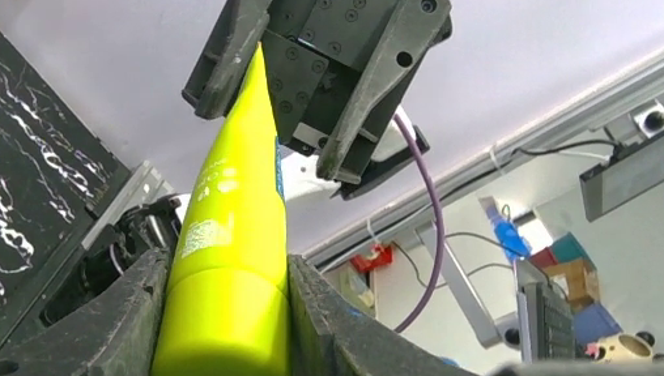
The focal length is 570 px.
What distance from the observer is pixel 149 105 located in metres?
0.843

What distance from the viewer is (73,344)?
0.078 metres

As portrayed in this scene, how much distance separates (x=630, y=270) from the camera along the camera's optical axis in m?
3.302

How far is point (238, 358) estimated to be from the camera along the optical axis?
4.08 inches

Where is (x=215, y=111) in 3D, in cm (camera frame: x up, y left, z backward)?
(3.0, 4.7, -22.0)

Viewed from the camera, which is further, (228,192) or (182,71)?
(182,71)

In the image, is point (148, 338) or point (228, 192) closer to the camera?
point (148, 338)

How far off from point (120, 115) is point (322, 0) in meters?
0.647

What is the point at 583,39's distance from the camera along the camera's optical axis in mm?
802

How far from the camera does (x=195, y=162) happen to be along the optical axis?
0.892m

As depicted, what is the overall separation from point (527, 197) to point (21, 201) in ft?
12.656

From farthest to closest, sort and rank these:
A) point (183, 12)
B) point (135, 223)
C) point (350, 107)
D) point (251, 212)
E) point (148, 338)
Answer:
point (183, 12) → point (135, 223) → point (350, 107) → point (251, 212) → point (148, 338)

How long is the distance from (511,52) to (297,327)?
764mm

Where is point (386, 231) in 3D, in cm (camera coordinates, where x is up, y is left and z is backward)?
(-6.8, -7.9, -89.9)

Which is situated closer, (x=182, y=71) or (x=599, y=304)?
(x=182, y=71)

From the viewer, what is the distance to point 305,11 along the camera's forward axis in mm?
297

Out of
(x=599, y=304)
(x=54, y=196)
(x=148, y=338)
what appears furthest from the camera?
(x=599, y=304)

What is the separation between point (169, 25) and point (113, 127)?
18.7cm

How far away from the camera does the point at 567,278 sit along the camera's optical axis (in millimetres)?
3343

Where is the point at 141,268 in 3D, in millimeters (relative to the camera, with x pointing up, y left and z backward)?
(-18, 42, -118)

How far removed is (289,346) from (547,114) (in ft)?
2.632

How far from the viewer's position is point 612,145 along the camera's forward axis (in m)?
0.713

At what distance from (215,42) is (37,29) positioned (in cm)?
64.2
